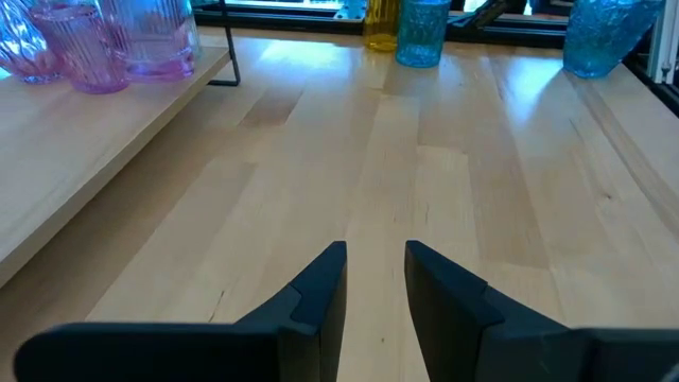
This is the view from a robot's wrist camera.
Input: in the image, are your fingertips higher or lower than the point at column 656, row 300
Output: higher
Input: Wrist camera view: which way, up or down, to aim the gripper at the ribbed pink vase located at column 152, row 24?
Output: up
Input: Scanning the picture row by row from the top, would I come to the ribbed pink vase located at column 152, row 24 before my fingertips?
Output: yep
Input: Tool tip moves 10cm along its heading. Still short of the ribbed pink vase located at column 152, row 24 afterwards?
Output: yep
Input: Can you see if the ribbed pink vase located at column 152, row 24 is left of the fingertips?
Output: yep
